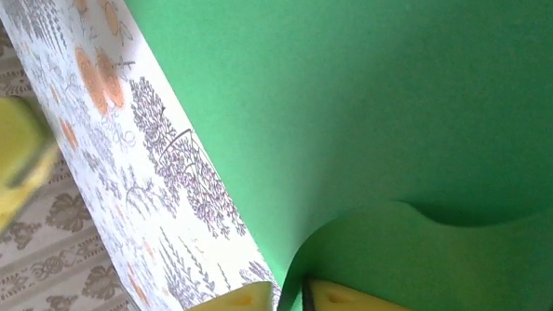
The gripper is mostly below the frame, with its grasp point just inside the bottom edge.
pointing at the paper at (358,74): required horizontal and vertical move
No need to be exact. Translate 0 inches right and 2 inches up.
